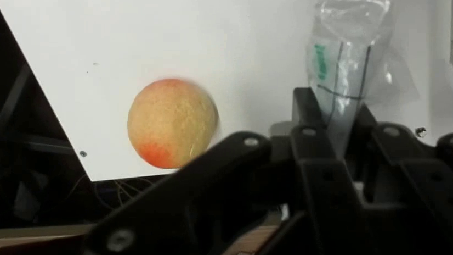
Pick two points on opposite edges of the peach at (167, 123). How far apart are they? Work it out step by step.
Actual span ≈ 7.3 cm
Edge pixels: (134, 147), (208, 95)
Span in the image = √((208 - 134)² + (147 - 95)²) = 90 px
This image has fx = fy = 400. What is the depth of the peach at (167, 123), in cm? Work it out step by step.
Distance = focal length · actual span / span in the image = 400 · 7.3 / 90 = 32.4 cm
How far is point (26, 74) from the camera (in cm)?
123.9
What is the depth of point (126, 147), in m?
0.410
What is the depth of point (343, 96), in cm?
14.0
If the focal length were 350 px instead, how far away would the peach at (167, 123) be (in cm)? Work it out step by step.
Distance = focal length · actual span / span in the image = 350 · 7.3 / 90 = 28.4 cm
